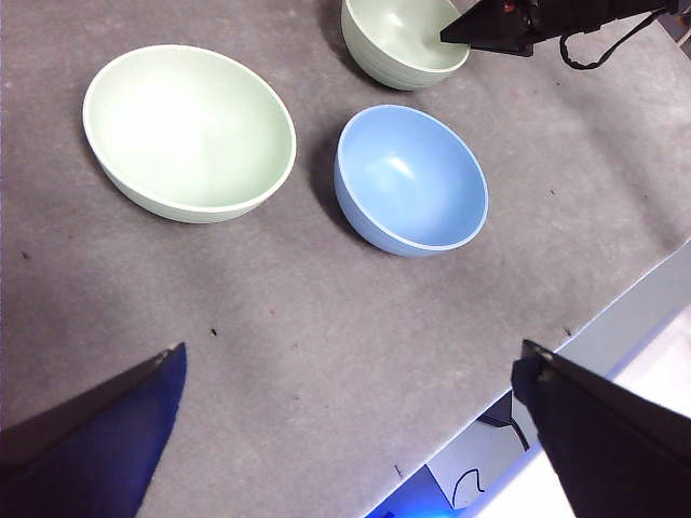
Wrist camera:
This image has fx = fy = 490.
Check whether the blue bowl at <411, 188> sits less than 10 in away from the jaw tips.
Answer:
no
